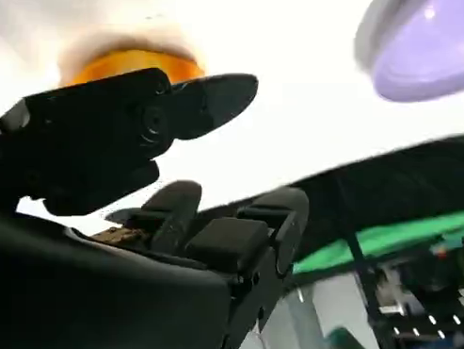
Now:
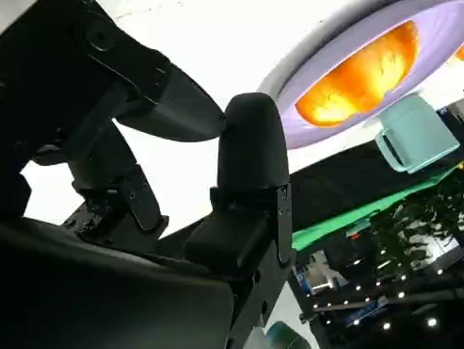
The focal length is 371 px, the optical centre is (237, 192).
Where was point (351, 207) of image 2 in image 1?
[445, 211]
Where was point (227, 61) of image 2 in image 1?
out of view
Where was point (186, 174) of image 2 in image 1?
[272, 114]
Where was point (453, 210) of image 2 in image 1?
out of view
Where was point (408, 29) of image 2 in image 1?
out of view
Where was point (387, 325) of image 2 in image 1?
out of view
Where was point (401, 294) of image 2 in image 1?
out of view
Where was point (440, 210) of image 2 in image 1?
out of view
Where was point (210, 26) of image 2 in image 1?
out of view
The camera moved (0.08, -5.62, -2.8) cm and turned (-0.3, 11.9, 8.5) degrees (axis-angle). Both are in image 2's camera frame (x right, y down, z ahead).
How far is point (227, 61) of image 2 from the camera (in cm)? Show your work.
In image 1: out of view, so can't triangulate
Estimated depth ≈ 23.2 cm
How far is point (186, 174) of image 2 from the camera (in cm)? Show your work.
In image 1: (272, 114)
Lens distortion: small
Corrected for the turn = (272, 114) rotated by (0.3, -11.9, -8.5) degrees = (183, 113)
Disparity in y = 113 - 174 = -61 px
Pixels from centre = 113 - 192 = -79 px
Depth = (focal length · move down - pixels from centre · move ahead) / disparity = (371 · (-5.62) - (-79) · (-2.8)) / (-61) = (-2085.02 - 221.2) / (-61) = -2306.22 / (-61) = 37.8 cm
